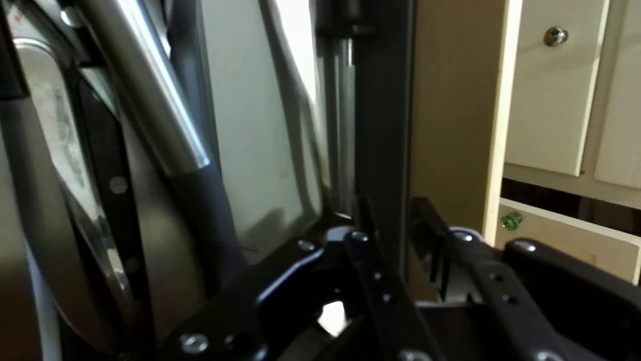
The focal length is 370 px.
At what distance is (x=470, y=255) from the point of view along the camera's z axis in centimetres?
11.4

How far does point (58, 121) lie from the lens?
0.458 ft

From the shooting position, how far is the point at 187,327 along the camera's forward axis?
8.5cm

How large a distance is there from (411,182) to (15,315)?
200 mm

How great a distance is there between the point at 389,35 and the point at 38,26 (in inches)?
6.27

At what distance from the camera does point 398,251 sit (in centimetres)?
23.7

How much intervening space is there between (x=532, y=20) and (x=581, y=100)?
157mm

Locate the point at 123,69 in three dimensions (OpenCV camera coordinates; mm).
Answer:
(-72, -40, 133)

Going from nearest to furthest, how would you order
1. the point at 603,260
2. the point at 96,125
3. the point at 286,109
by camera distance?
the point at 96,125
the point at 286,109
the point at 603,260

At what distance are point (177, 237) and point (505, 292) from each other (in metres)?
0.140

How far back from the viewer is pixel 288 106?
0.213 m

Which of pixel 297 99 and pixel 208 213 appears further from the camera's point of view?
pixel 297 99

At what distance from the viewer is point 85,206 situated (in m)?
0.151

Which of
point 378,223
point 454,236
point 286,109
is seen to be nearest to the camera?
point 454,236

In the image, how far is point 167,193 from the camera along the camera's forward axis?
164mm

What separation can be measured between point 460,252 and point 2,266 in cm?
16.5

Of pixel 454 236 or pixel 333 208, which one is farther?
pixel 333 208

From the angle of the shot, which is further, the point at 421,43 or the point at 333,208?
the point at 333,208

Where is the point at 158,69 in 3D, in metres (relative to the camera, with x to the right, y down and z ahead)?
(-0.062, -0.042, 0.138)

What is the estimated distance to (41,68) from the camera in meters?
0.133

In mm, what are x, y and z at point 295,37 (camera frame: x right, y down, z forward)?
(-15, -79, 202)

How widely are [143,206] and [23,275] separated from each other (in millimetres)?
48

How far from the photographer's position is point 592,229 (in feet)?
1.802
